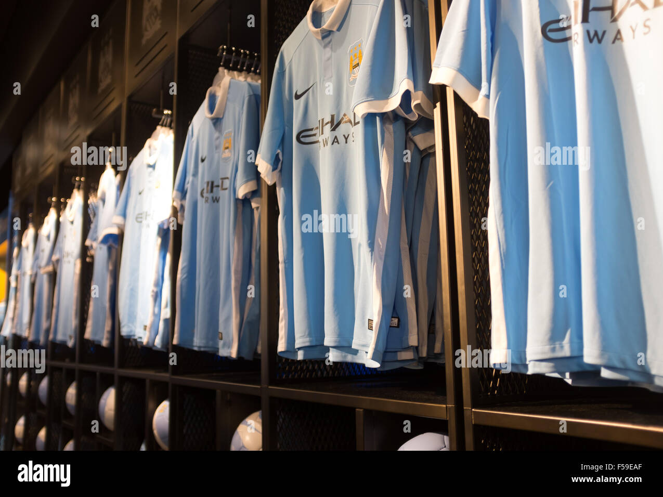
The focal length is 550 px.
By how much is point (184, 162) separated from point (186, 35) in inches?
22.8

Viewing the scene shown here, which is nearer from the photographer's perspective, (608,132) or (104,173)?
(608,132)

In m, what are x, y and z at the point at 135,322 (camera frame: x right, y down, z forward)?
(-1.04, 0.40, 2.91)

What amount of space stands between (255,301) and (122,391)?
4.40 feet

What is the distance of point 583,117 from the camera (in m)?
0.96

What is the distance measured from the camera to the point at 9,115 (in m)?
5.31

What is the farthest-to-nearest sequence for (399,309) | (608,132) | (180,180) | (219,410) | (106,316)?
1. (106,316)
2. (180,180)
3. (219,410)
4. (399,309)
5. (608,132)

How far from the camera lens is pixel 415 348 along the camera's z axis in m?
1.51

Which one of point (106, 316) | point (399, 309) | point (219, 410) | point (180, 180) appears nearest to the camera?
point (399, 309)

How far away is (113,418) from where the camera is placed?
3103mm

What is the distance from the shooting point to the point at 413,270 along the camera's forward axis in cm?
154

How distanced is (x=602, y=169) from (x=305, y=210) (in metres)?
0.96

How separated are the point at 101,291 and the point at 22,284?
2662mm

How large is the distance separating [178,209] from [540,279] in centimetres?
190

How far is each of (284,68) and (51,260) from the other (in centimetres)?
362

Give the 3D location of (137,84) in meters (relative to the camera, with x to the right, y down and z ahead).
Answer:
(-1.06, -0.89, 2.98)

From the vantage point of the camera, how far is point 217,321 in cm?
225

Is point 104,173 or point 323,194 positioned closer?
point 323,194

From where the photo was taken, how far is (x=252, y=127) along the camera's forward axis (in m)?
2.14

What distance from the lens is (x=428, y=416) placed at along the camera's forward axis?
47.1 inches

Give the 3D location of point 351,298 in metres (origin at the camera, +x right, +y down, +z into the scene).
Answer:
(0.06, 0.14, 1.55)

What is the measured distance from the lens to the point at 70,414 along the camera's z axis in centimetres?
393

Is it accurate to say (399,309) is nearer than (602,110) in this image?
No
